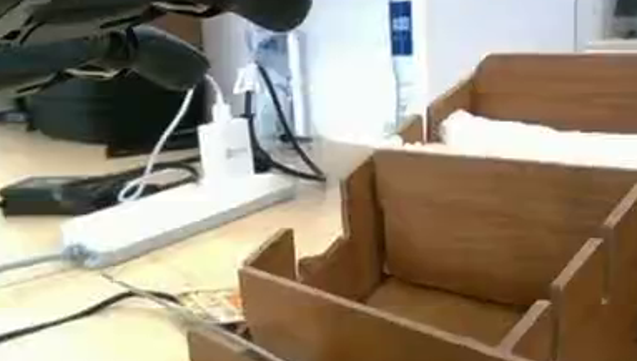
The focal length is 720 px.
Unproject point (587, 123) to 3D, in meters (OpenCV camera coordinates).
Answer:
(0.094, -0.019, 0.254)

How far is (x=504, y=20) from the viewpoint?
58.4cm

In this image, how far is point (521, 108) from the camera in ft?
0.901

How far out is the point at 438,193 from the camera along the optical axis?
0.811 ft

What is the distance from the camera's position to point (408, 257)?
263 millimetres

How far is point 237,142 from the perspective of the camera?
1.949ft

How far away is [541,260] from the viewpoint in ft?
0.737

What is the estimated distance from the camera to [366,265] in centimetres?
26.9

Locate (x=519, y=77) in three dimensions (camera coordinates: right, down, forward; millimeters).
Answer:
(75, -38, 274)

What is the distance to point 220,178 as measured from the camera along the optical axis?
0.595 m

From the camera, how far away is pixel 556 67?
0.863 feet

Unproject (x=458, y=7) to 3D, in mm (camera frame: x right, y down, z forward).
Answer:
(105, -130, 563)
